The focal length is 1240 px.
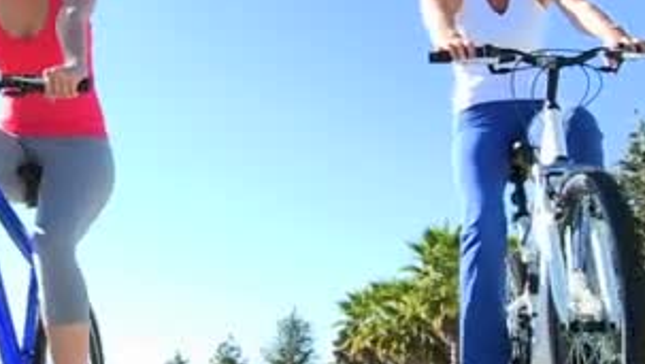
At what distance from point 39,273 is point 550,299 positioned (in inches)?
69.5

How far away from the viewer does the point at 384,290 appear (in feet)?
254

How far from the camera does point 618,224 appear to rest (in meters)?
3.87

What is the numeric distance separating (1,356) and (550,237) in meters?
1.92

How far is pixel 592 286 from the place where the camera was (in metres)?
4.15

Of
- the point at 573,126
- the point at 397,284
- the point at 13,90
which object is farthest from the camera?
the point at 397,284

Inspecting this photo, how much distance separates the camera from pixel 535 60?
457 cm

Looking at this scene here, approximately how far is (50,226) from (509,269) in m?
1.85

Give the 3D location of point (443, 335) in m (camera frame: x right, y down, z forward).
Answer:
(6.80, 8.58, 70.43)

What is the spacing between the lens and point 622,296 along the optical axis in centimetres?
379

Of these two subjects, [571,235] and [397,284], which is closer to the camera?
[571,235]

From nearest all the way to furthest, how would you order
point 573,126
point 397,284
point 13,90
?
point 13,90, point 573,126, point 397,284

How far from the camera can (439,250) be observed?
232 ft

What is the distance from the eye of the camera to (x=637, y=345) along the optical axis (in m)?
3.73

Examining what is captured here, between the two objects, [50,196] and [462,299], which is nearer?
[50,196]

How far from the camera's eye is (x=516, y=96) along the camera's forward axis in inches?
200

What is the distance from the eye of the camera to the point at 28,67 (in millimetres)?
4454

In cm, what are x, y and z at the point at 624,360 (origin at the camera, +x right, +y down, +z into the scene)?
(91, 53, 378)

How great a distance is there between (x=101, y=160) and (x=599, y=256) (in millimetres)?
1742

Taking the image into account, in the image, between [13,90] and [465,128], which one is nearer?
[13,90]

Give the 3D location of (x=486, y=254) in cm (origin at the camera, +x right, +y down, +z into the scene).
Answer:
(64, 28, 492)

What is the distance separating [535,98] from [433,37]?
1.62 ft

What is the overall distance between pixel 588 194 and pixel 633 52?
29.9 inches
